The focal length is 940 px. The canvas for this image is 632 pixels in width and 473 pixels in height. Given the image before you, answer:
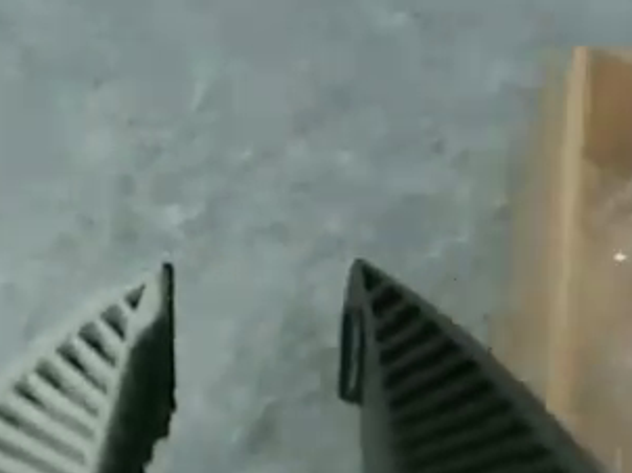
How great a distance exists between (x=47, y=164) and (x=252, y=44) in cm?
8.0

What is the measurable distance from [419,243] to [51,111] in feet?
0.383

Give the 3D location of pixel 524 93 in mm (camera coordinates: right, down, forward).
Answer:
(69, -47, 312)

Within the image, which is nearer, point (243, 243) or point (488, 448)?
point (488, 448)

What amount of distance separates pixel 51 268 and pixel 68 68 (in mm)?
73

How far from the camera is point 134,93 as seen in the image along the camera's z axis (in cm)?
28.7

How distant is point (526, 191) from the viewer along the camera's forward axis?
28.9cm

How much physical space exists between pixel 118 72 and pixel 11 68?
0.033 m

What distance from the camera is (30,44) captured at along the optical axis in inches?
11.64

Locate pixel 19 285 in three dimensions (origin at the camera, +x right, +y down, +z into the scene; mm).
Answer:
(-79, 13, 250)

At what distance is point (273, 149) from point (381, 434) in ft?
0.615

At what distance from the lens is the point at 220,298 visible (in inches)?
10.05

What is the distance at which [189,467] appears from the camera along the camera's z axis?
234mm

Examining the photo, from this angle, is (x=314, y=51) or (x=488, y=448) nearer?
(x=488, y=448)

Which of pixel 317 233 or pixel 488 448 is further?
pixel 317 233

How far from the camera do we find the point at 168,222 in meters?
0.264

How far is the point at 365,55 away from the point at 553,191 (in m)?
0.083

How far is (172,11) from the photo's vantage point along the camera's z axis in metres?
0.311

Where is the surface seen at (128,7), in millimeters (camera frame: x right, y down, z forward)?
(-63, -77, 310)

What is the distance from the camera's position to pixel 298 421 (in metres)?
0.242

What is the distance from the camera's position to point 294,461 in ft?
0.778
